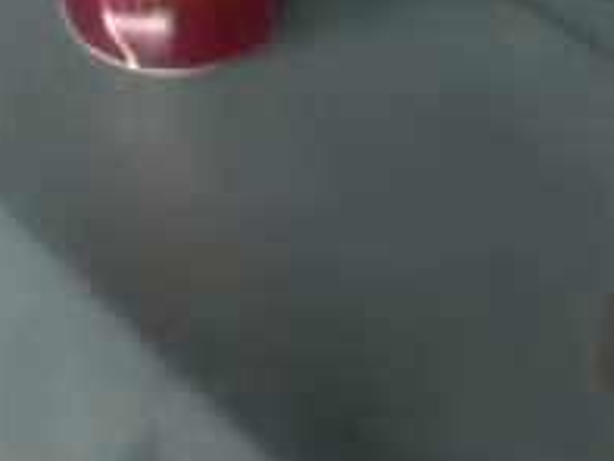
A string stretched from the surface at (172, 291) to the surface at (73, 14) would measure 9.1 centimetres.
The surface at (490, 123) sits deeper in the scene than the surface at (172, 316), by 4.5 centimetres.
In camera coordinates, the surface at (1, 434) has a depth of 24.6 centimetres.
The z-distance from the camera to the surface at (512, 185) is 30.4 centimetres.
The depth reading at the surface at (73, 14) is 30.2 centimetres.
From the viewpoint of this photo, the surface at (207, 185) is 29.3 centimetres away.
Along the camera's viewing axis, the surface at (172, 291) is 27.4 centimetres out.
